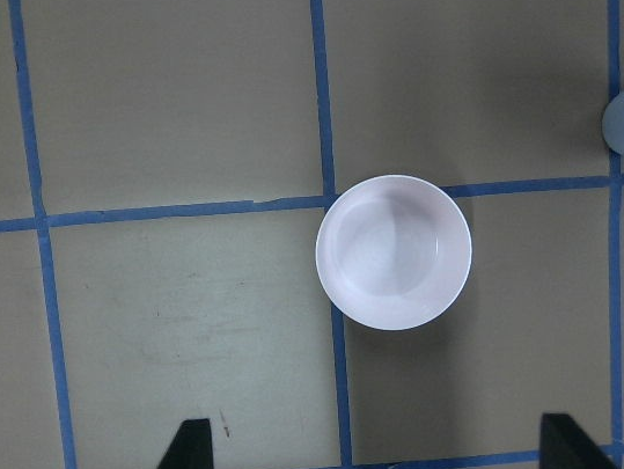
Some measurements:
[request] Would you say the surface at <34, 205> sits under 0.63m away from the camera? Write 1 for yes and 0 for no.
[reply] 1
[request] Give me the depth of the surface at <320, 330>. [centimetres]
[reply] 46cm
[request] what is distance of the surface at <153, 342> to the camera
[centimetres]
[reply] 47cm
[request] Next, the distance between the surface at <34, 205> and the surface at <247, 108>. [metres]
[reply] 0.19m
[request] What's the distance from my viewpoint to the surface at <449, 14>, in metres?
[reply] 0.41m
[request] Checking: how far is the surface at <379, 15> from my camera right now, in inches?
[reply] 16in
